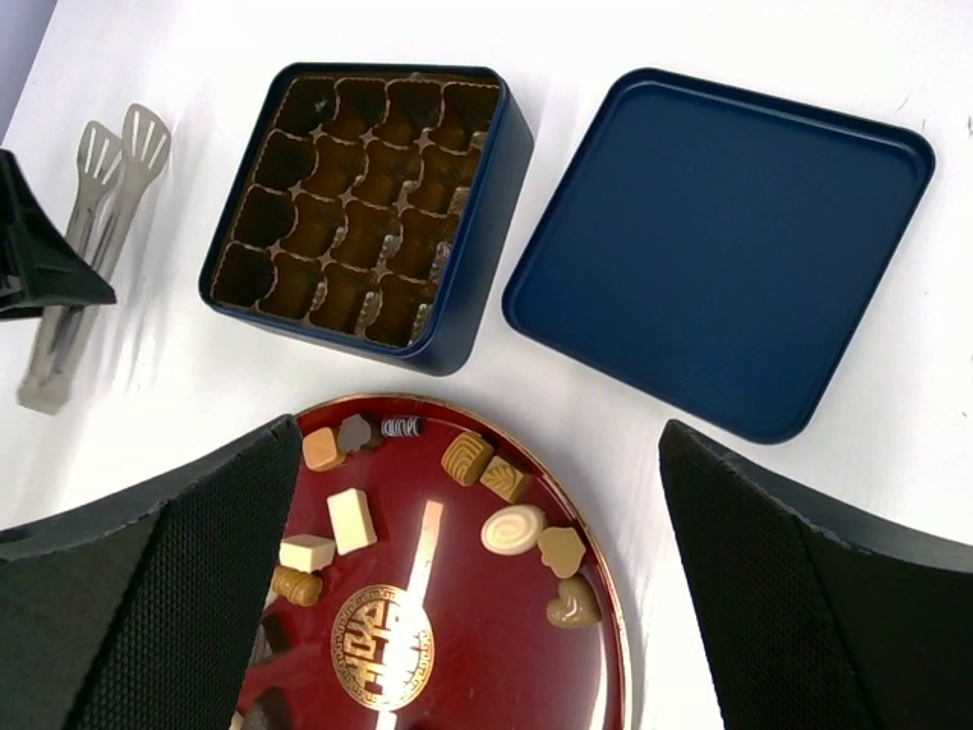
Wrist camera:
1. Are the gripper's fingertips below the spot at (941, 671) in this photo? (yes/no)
No.
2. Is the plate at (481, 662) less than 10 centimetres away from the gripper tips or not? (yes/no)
No.
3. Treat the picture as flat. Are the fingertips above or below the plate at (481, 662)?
Above.
